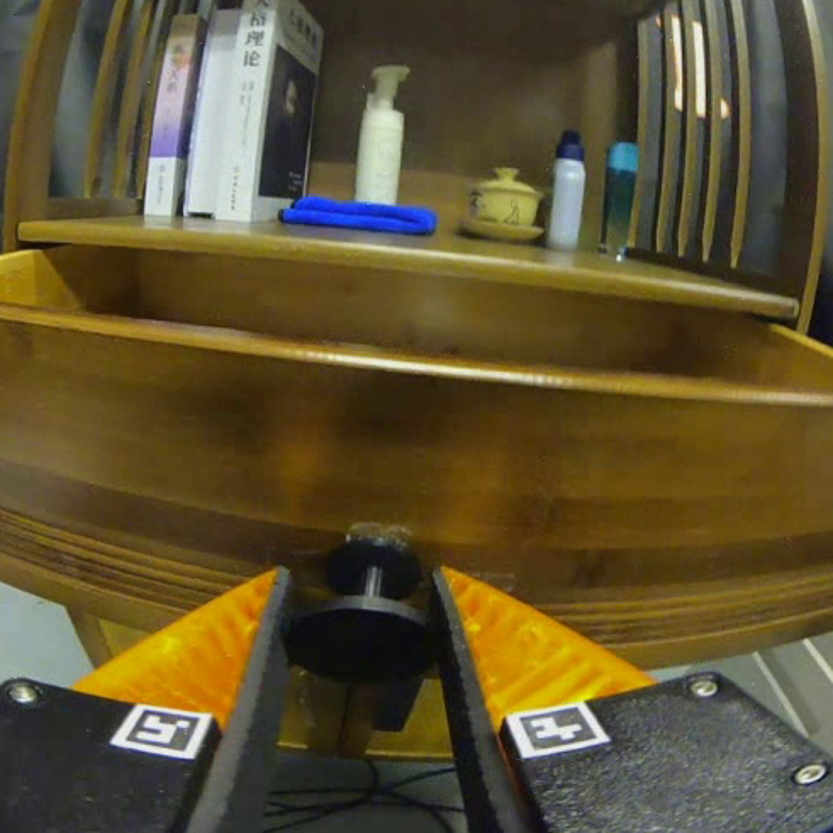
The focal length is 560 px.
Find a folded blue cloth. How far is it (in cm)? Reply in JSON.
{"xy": [358, 212], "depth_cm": 49.1}
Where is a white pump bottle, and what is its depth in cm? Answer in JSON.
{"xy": [380, 136], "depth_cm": 51.3}
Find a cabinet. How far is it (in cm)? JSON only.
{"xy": [209, 238], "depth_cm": 30.3}
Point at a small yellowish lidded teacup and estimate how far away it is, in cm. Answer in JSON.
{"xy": [506, 202], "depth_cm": 50.6}
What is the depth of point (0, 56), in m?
0.73
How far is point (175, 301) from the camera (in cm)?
44.6
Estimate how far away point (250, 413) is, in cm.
14.4
